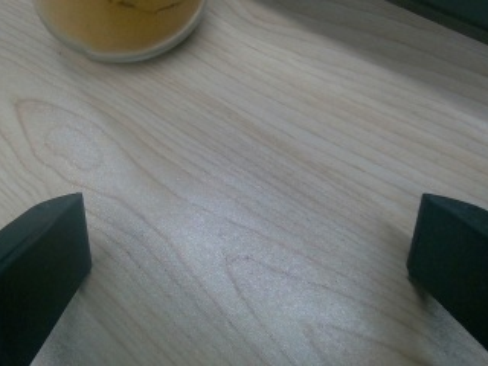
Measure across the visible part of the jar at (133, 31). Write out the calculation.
Physical size ~ 4.9 cm
Endpoints: (49, 31), (191, 31)
Size in pixels = 191 - 49 = 142 px
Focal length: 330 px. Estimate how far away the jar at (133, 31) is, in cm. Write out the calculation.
Distance = focal length * physical size / size in pixels = 330 * 4.9 / 142 = 11.4 cm
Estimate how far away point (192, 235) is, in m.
0.096
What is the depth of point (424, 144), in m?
0.110
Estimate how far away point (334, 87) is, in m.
0.121
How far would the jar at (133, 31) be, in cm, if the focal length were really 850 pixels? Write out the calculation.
Distance = focal length * physical size / size in pixels = 850 * 4.9 / 142 = 29.3 cm
